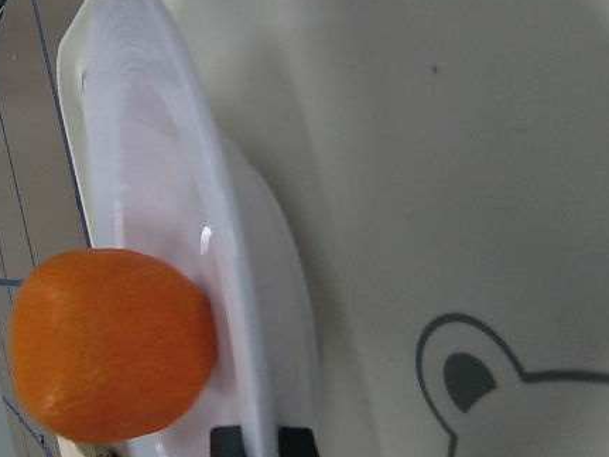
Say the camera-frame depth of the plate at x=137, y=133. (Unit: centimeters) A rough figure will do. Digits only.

24

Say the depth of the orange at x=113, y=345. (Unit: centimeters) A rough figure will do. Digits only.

17

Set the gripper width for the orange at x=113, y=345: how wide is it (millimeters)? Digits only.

61

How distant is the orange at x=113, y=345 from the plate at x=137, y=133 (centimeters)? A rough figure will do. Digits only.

9

